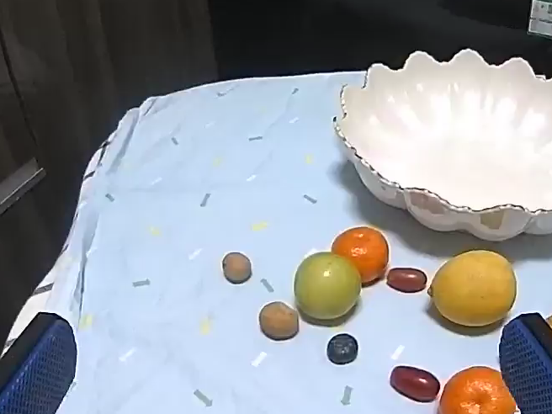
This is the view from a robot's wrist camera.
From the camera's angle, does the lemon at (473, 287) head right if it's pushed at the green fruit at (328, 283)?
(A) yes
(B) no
B
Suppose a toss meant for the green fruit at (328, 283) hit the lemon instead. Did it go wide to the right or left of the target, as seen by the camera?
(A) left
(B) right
B
